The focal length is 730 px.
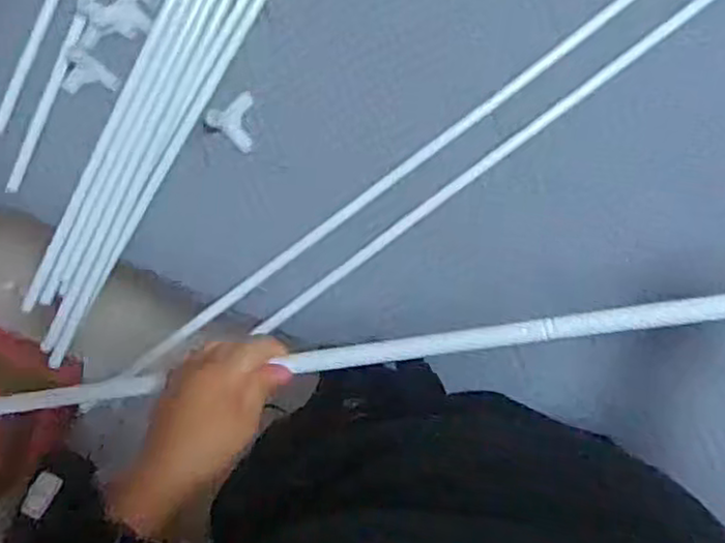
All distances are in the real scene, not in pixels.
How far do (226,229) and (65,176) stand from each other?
213 mm

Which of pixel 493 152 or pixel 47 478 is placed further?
pixel 493 152

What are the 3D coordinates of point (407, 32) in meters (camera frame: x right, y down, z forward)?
(0.054, -0.288, 0.872)

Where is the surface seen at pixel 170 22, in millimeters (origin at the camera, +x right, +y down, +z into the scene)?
(-228, -296, 856)

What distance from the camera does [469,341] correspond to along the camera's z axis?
0.476 m

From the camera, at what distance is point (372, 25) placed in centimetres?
87.3

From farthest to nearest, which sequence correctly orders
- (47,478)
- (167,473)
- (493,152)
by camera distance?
(493,152) → (167,473) → (47,478)

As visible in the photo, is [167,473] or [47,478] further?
[167,473]

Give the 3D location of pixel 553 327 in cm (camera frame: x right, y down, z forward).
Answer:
(11.9, 3.5, 45.2)

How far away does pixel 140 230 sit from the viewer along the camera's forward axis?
89.9cm

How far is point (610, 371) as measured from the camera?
97.6 cm

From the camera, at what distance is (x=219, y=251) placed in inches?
35.82

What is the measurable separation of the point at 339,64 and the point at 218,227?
0.819 feet

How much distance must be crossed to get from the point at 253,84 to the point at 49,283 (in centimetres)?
35.2

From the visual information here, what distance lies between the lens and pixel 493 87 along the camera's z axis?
858 millimetres

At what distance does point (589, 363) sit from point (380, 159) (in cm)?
39.2

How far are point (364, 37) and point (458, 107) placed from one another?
0.142m

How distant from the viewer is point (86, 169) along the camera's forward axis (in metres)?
0.884

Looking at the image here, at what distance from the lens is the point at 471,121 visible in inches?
33.98

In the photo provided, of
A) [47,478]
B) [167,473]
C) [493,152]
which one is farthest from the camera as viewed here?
[493,152]

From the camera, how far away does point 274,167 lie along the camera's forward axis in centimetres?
89.1

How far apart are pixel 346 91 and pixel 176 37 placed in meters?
0.211

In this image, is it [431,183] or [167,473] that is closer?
[167,473]
